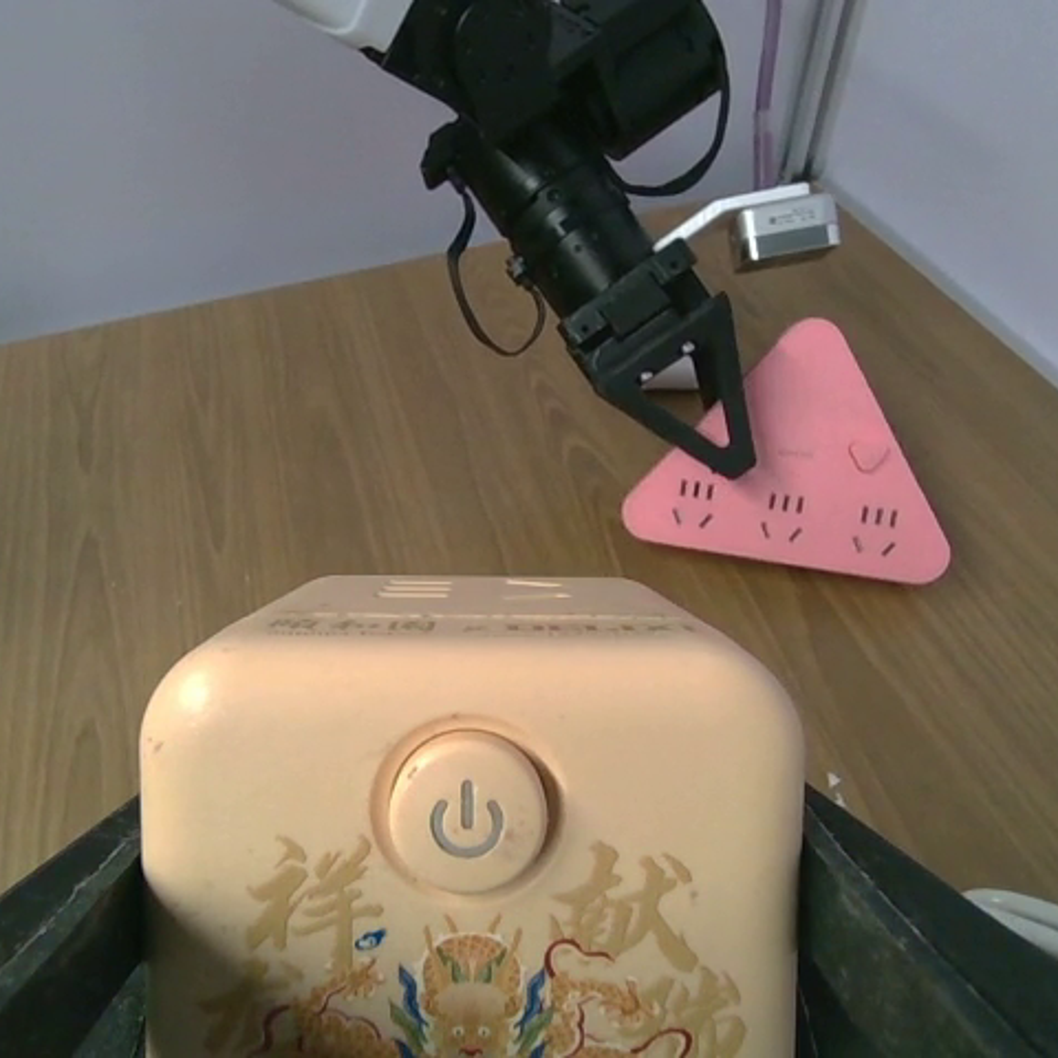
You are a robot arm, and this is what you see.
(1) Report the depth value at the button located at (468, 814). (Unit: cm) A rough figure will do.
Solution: 7 cm
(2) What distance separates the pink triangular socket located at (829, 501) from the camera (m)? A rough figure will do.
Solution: 0.41 m
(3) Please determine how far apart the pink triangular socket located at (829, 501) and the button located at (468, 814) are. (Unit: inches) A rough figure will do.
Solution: 15 in
